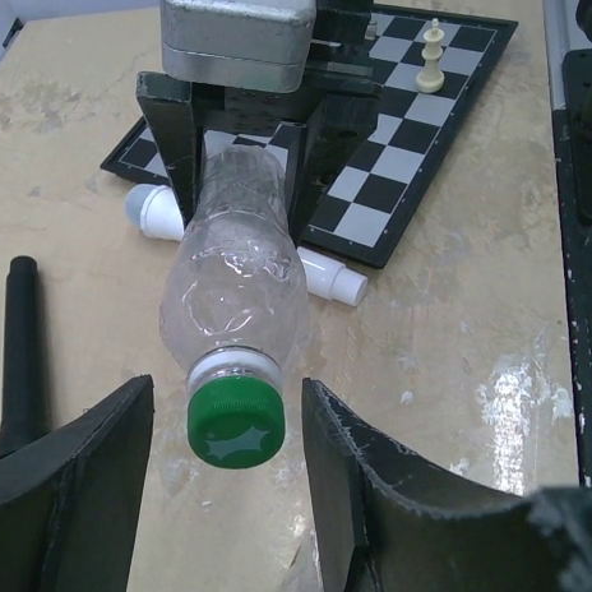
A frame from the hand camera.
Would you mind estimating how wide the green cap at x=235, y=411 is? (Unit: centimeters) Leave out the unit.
2.8
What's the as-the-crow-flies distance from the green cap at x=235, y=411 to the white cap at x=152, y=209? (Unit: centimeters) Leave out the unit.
33.5
